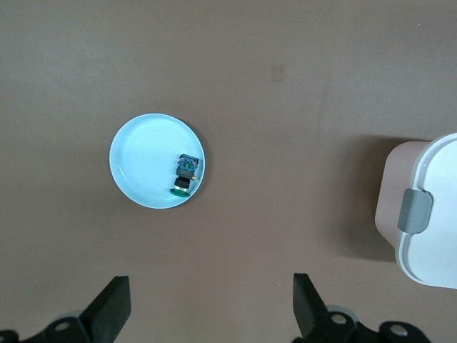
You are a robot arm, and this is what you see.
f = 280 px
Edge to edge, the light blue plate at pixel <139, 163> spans 0.183 metres.
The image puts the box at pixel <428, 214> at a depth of 0.391 metres.
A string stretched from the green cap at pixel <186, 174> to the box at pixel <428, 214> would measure 0.390 metres.
